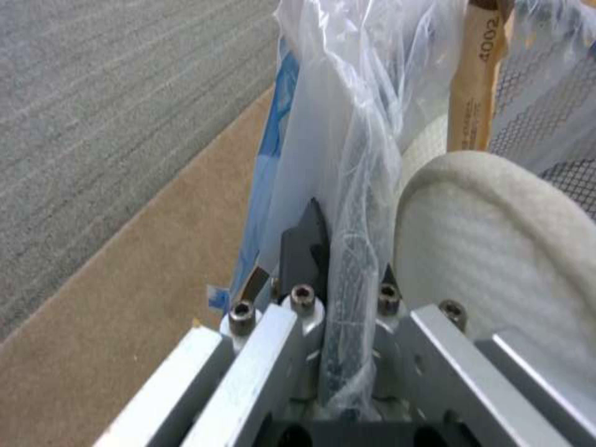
I need to know which is nearer the camera, the point at (31, 394) or the point at (195, 125).
The point at (31, 394)
Any idea how far the point at (315, 83) is from the point at (195, 125)? Roughly is fine. Say it as you would aloud.
Twenty-six inches
dist the point at (22, 58) to the point at (101, 277)? Roughly is fine. Say it as you would aloud.
Seventeen inches
How far off is the point at (225, 197) from the point at (114, 365)? Roughly is fine. Say it as you would aloud.
Twelve inches
Distance of the point at (22, 58) from the lens? Roughly is fine. Say it as you would aloud.
Twenty-five inches
What depth does the camera see the point at (225, 197) at? Roughly is fine. Say it as you would aloud.
Twenty-six inches
